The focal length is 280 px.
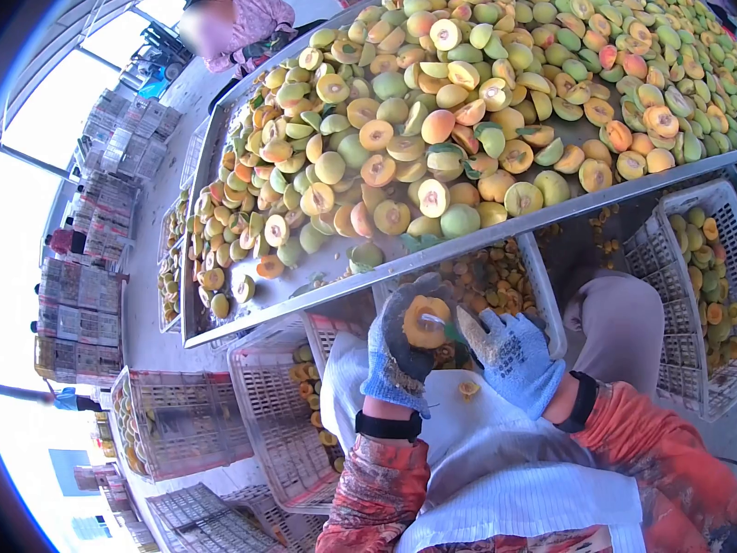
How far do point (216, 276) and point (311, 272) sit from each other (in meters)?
0.329

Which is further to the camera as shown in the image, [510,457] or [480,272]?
[480,272]

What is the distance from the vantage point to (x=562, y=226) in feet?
2.335

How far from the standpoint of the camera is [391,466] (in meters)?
0.244

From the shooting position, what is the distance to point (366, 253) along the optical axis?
0.473 meters

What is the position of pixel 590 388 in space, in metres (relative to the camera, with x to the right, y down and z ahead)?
(0.220, 0.113, 0.202)

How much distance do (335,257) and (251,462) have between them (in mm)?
1263

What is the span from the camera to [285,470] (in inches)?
27.54

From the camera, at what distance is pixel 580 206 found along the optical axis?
305 mm

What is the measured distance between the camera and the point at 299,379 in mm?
936

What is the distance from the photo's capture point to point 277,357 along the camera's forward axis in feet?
3.076

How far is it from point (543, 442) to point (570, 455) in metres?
0.046

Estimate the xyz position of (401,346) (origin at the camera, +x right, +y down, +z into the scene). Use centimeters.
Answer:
(3.3, 7.1, 28.1)

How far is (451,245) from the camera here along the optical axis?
388 millimetres

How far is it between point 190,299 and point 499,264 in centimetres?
87.9

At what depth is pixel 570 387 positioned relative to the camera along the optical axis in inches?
8.38

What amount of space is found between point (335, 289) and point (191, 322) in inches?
23.03

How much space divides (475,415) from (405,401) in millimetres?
220

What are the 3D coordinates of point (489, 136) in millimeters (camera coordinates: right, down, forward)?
(176, -212, 359)

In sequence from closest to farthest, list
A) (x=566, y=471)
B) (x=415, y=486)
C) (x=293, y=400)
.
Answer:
(x=566, y=471) < (x=415, y=486) < (x=293, y=400)

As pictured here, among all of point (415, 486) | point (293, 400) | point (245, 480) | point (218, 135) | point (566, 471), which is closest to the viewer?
point (566, 471)

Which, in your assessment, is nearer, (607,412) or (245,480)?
(607,412)

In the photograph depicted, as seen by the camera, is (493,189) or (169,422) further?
(169,422)
